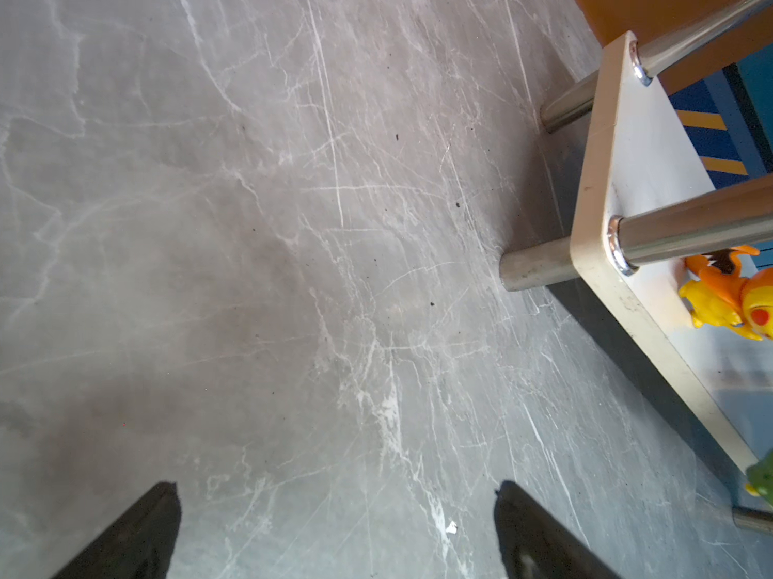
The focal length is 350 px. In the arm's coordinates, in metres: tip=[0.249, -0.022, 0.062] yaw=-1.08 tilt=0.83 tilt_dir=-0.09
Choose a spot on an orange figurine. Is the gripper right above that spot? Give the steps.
Orange figurine: at (737, 298)
Going straight down, the gripper lands at: (265, 464)
Error right in the picture ≈ 0.239 m
Error up in the picture ≈ 0.070 m
Picture right, in the arm's axes = (cos(yaw), sin(yaw)) = (cos(-1.08), sin(-1.08)) = (0.471, -0.882)
Picture up, in the arm's axes = (-sin(yaw), cos(yaw)) = (0.882, 0.471)
Move = error right * picture right + error up * picture up = 0.239 * (0.471, -0.882) + 0.070 * (0.882, 0.471) = (0.174, -0.178) m
Target = tip + move = (0.249, -0.022) + (0.174, -0.178) = (0.423, -0.200) m
Distance to move = sqrt(0.174^2 + (-0.178)^2) = 0.249 m
Lined up (within 0.02 m)? 0.249 >= 0.02, so no
